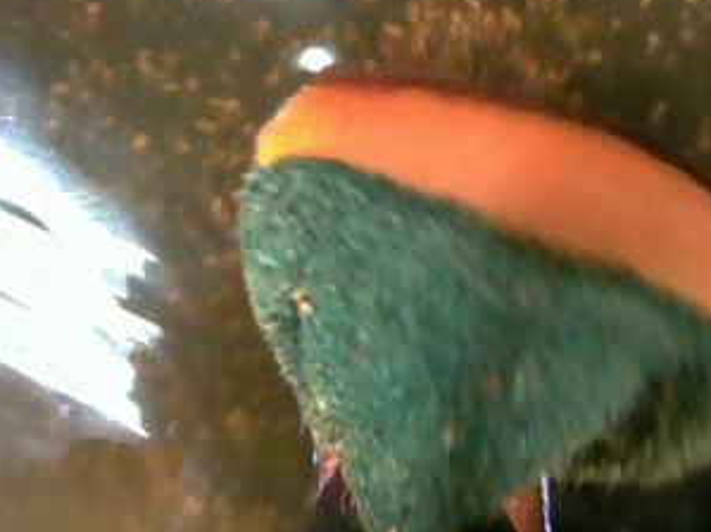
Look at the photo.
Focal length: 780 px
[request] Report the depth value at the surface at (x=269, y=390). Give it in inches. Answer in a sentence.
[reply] Relative to the camera, the surface at (x=269, y=390) sits at a depth of 4.1 in.
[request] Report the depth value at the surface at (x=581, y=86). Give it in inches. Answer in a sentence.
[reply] Relative to the camera, the surface at (x=581, y=86) sits at a depth of 3.5 in.
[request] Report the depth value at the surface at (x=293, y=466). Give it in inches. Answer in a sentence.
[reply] Relative to the camera, the surface at (x=293, y=466) sits at a depth of 4.3 in.
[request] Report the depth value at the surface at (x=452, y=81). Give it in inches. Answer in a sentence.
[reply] Relative to the camera, the surface at (x=452, y=81) sits at a depth of 3.5 in.
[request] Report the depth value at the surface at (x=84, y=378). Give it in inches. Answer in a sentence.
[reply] Relative to the camera, the surface at (x=84, y=378) sits at a depth of 4.2 in.
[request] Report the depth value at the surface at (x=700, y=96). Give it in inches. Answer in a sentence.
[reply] Relative to the camera, the surface at (x=700, y=96) sits at a depth of 3.4 in.
